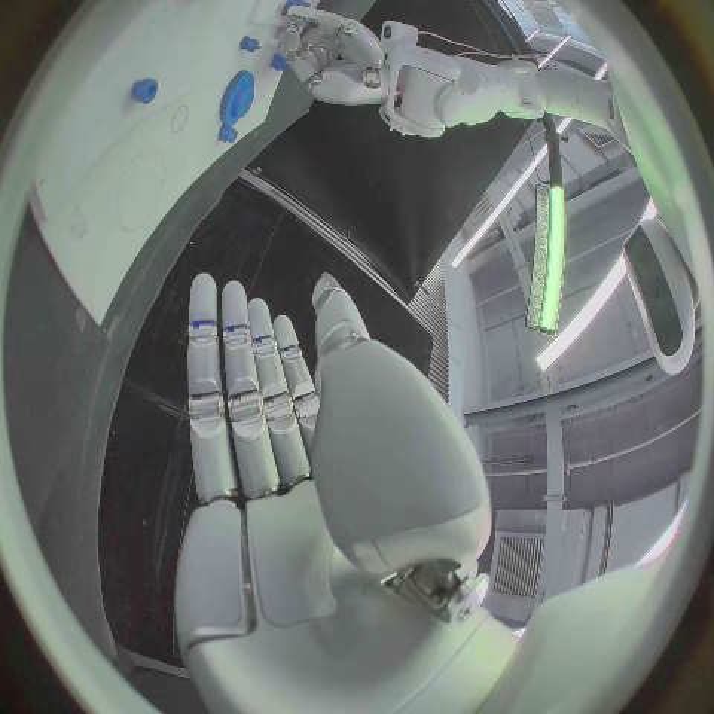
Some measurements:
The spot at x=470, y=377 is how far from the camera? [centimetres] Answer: 234.2 centimetres
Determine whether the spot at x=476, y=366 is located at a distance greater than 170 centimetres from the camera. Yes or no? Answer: yes
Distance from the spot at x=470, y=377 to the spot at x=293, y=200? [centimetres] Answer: 250.9 centimetres
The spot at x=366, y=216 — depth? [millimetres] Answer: 1168 millimetres
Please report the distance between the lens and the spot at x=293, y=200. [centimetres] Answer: 107.7 centimetres
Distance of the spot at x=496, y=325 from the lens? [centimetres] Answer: 263.7 centimetres
